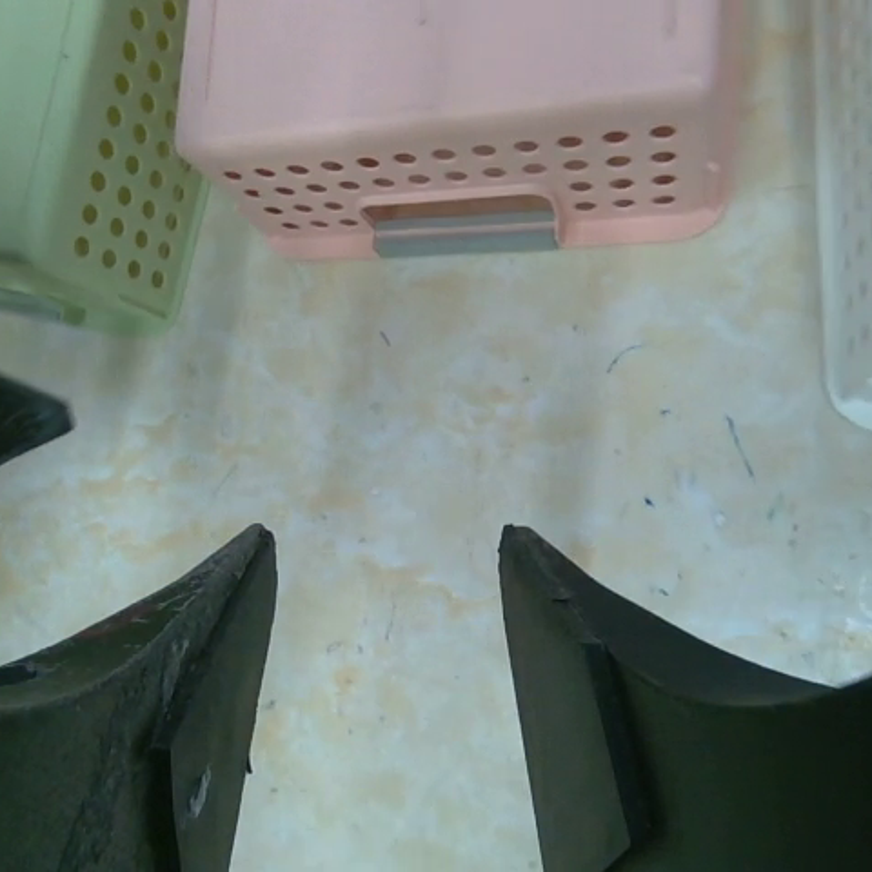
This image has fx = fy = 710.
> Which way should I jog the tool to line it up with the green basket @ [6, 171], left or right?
left
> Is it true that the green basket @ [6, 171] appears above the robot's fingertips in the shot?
yes
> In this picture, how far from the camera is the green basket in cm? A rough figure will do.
approximately 30 cm
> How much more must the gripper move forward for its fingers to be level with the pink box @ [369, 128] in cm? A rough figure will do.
approximately 16 cm
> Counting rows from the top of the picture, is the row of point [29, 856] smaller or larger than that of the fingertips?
larger
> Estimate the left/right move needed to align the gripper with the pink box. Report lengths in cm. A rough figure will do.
1 cm to the left
